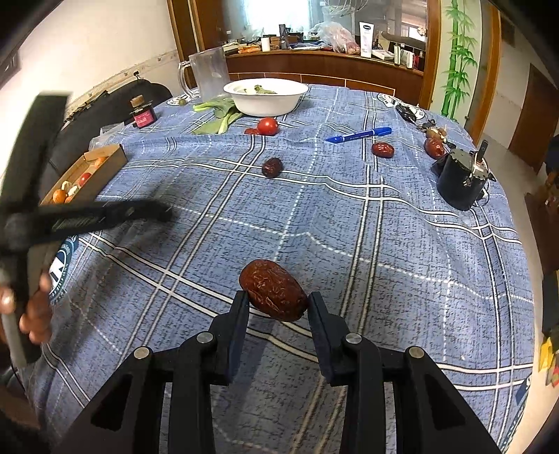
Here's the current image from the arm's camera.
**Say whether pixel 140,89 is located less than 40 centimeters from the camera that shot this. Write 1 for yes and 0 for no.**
0

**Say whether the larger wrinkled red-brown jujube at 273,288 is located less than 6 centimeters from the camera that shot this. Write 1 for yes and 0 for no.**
0

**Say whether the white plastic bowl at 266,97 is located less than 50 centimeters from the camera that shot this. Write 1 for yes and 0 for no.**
1

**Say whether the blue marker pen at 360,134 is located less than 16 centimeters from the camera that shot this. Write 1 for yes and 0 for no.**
0

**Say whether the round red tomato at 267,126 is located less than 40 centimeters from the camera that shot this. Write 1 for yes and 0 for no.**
1

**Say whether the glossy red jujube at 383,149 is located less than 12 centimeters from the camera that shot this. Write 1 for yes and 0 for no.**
0

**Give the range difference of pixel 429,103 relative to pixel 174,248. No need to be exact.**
36 centimeters more distance.

